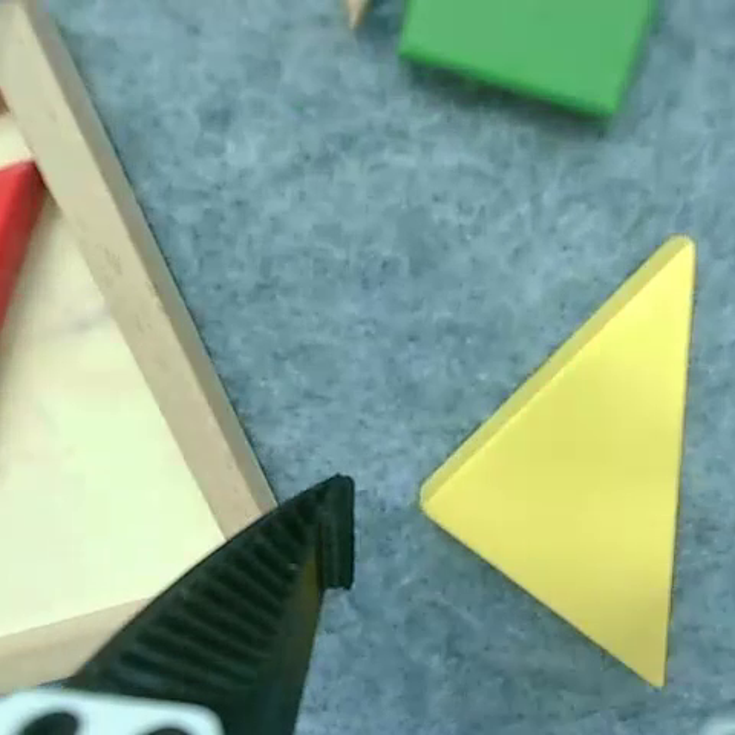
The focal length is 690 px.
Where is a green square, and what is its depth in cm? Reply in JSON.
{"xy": [565, 52], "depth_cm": 10.2}
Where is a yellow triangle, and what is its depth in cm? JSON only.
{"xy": [561, 490], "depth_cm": 12.8}
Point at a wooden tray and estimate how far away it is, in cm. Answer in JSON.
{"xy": [106, 470], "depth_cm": 13.9}
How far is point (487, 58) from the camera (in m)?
0.10
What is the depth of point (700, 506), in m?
0.14
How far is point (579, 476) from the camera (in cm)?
12.7
